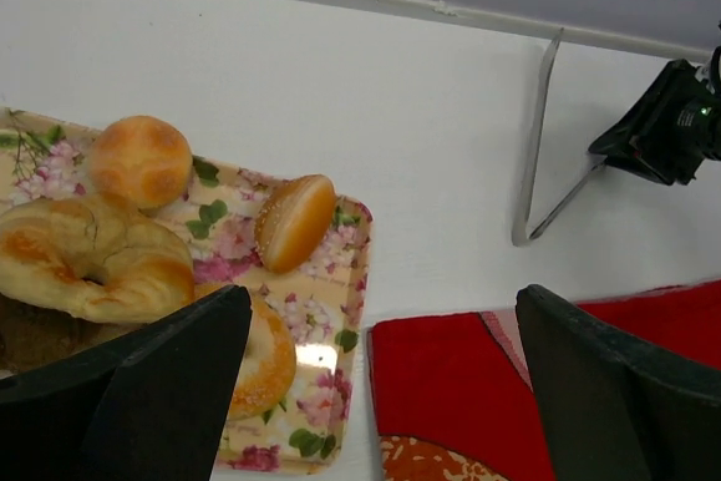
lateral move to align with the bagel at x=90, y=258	Left: 6.8 in.
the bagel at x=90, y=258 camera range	10.8 in.
